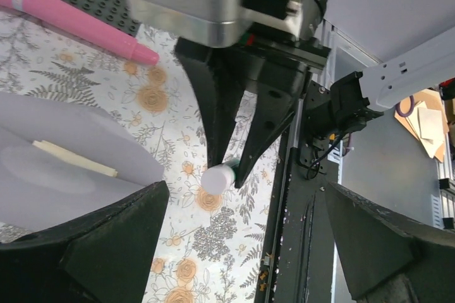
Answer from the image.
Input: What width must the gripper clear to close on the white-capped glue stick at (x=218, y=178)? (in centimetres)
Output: 1.8cm
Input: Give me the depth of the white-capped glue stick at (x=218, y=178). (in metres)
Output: 0.191m
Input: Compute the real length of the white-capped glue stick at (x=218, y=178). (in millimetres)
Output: 26mm
